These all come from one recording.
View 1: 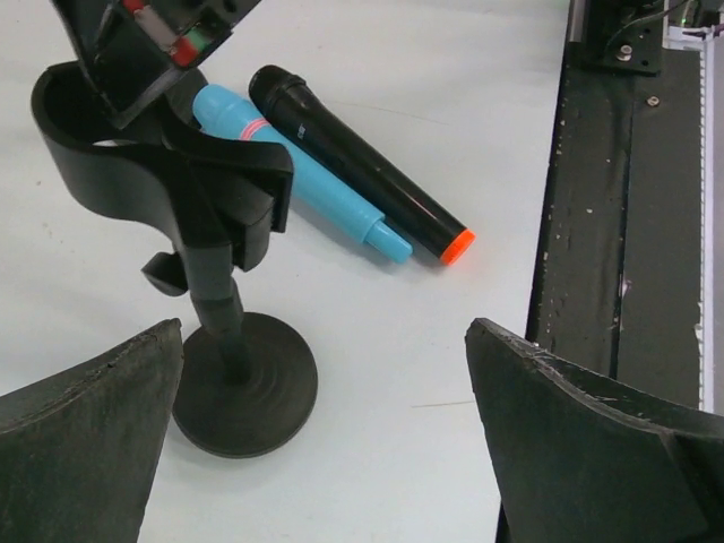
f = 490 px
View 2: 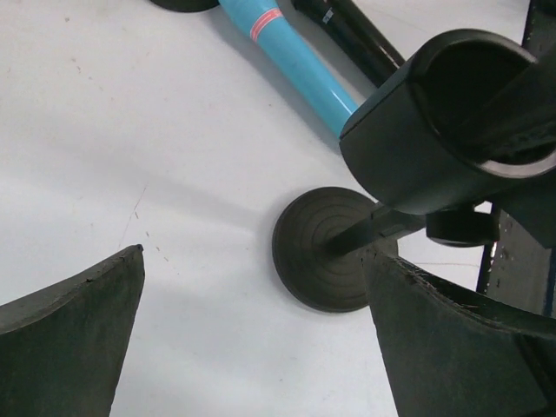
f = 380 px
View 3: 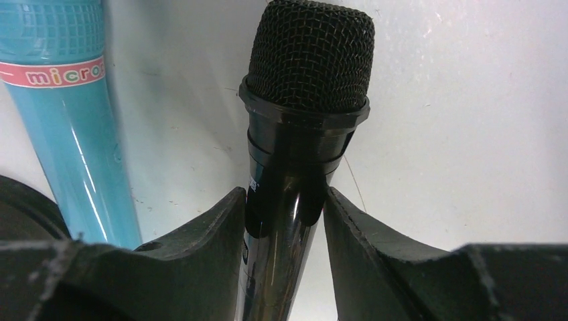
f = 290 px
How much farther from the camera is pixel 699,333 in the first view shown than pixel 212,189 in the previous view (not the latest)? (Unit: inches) 2.0
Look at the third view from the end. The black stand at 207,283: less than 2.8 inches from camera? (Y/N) N
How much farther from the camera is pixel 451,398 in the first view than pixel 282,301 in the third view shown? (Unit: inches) 8.7
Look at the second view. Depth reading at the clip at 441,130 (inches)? 3.8
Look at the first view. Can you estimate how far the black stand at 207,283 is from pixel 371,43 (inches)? 15.8
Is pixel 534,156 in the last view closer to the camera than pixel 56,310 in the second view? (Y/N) N
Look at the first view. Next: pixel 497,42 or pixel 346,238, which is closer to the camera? pixel 346,238
